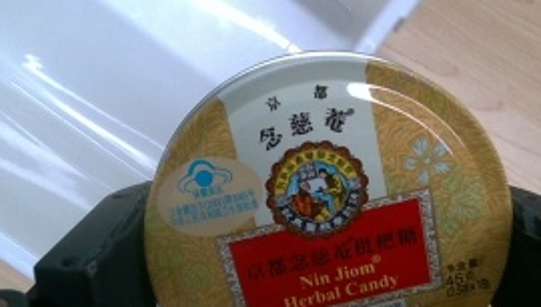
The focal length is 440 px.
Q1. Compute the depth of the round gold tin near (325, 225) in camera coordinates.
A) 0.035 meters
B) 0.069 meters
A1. B

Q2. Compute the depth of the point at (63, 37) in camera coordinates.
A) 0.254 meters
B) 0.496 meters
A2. A

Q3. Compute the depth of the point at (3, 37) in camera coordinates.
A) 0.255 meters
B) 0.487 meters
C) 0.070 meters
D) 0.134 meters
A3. A

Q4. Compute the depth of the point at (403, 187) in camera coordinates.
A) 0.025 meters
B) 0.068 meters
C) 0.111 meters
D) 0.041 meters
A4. B

